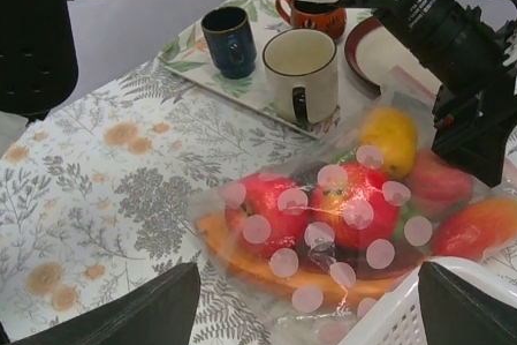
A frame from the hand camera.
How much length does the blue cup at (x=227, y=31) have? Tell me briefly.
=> Around 9.4 centimeters, longest side.
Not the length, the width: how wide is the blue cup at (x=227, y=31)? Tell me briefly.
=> 6.1 centimeters, roughly.
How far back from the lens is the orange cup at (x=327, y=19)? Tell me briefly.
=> Depth: 62.6 centimeters.
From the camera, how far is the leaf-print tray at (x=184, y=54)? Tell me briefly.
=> It's about 70.2 centimeters away.
